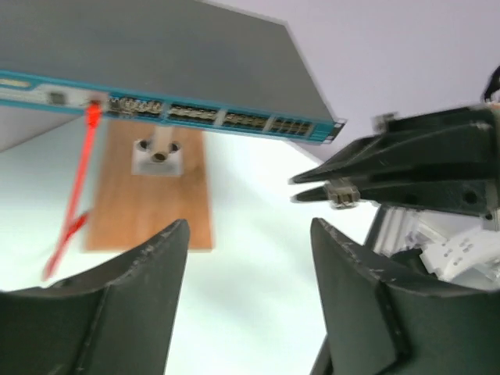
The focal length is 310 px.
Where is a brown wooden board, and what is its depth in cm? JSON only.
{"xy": [134, 206], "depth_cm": 58.7}
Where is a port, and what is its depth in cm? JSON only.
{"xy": [180, 112], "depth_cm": 37.0}
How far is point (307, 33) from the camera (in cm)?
72.3
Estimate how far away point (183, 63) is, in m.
0.40
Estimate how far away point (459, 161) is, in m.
0.18
